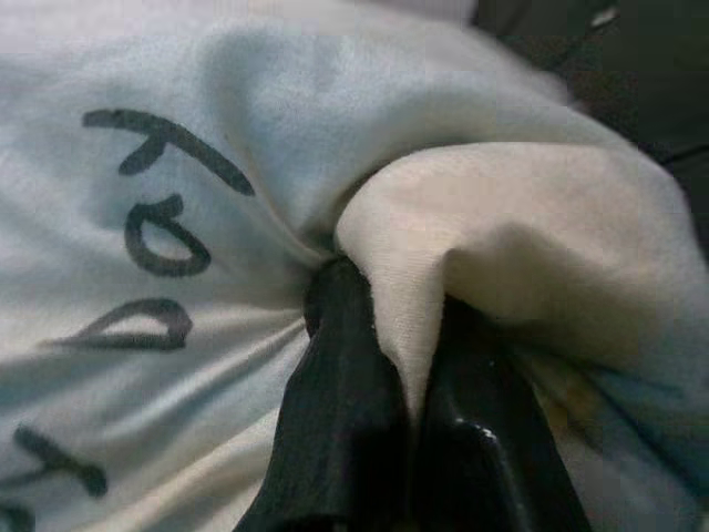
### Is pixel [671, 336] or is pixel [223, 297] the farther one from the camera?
pixel [223, 297]

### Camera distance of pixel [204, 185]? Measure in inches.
approx. 3.2 in

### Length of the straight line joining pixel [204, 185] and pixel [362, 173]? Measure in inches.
approx. 1.1 in

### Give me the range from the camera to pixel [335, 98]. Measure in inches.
approx. 3.1 in

